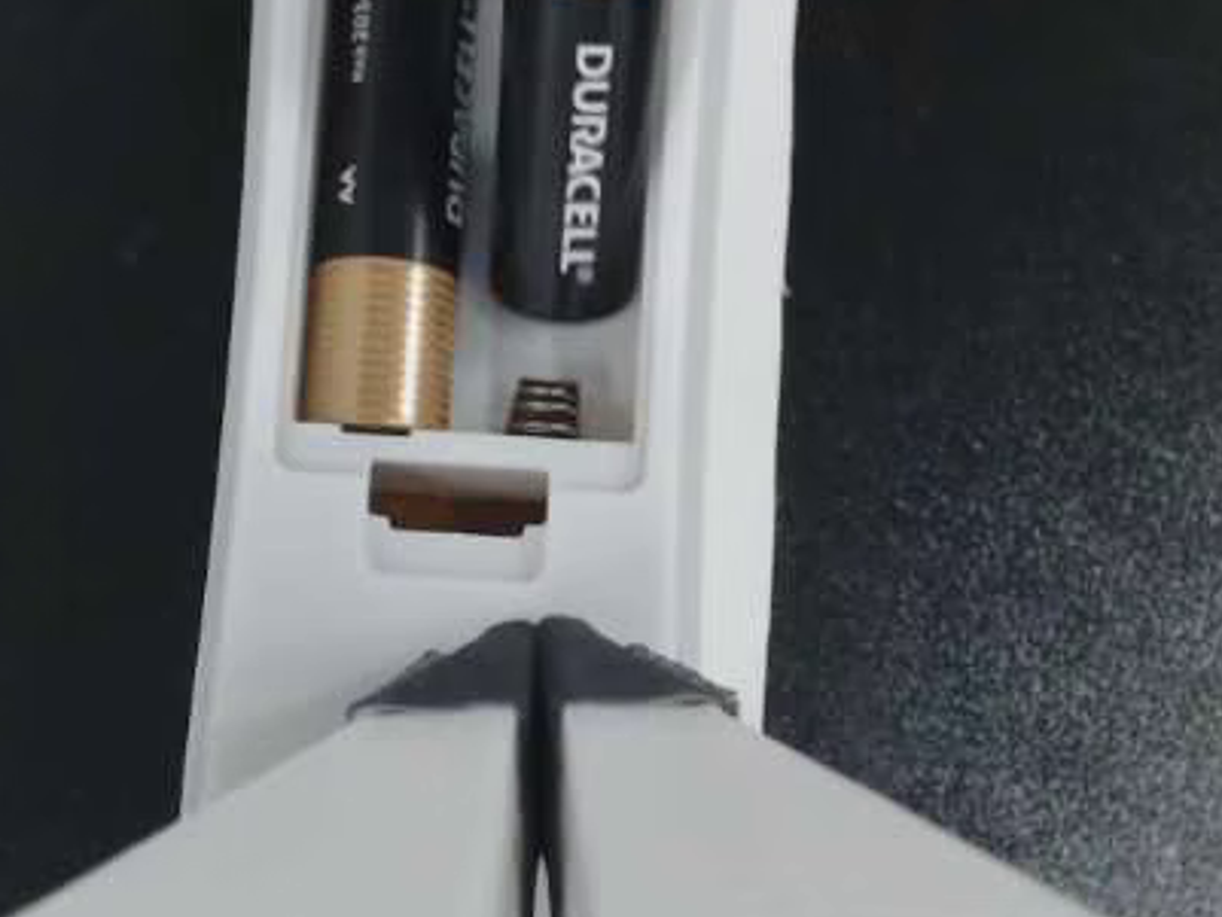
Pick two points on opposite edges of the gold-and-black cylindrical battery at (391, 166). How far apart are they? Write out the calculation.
Actual size ≈ 1.4 cm
Endpoints: (321, 161), (467, 172)
Apparent size = √((467 − 321)² + (172 − 161)²) = 146 px
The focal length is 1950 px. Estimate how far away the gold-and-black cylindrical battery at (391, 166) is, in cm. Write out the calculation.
Distance from the camera = focal length × actual size ÷ apparent size = 1950 × 1.4 ÷ 146 = 18.7 cm
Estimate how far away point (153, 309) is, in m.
0.199
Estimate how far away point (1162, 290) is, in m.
0.200
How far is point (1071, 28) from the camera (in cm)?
20.3
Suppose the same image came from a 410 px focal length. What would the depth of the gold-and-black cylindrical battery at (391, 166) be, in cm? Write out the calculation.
Distance from the camera = focal length × actual size ÷ apparent size = 410 × 1.4 ÷ 146 = 3.9 cm
